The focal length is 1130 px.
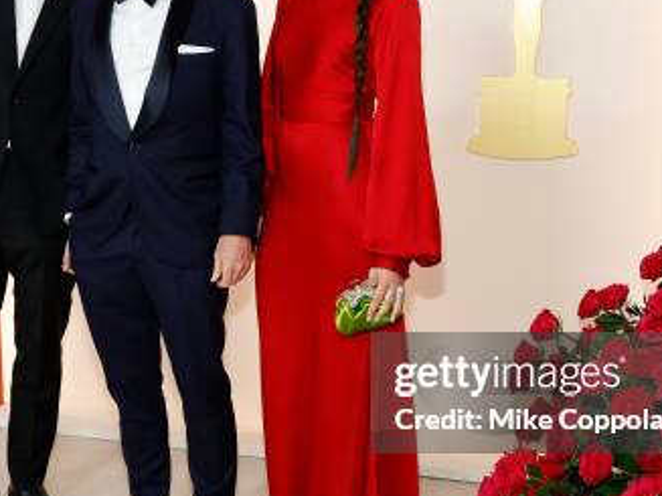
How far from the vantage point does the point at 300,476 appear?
2716 mm

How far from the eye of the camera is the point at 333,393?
8.40 ft

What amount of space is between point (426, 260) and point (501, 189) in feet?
3.31

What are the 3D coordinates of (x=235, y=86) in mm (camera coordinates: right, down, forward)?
(-210, -358, 2477)

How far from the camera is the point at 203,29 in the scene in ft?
8.12

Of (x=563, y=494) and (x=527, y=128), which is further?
(x=527, y=128)

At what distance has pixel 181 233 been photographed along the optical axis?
251 centimetres

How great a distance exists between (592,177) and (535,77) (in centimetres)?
34

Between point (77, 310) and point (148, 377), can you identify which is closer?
point (148, 377)

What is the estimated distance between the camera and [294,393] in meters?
2.64

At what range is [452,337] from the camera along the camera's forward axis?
351cm

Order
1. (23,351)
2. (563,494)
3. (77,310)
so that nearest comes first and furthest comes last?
(563,494)
(23,351)
(77,310)

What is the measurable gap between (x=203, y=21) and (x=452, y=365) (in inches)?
62.4

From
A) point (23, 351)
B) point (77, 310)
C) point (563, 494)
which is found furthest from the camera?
point (77, 310)

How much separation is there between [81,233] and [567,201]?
1.47 m

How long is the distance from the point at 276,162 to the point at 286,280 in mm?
269

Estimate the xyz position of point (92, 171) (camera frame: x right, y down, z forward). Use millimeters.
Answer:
(-554, -179, 2584)

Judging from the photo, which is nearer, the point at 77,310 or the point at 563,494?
the point at 563,494

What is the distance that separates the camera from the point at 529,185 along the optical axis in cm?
335

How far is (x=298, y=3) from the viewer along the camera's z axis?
2.51 meters

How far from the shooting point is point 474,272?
3.45 meters

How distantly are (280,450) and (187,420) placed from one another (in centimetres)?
23

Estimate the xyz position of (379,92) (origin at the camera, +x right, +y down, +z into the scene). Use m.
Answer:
(0.10, -0.32, 2.36)
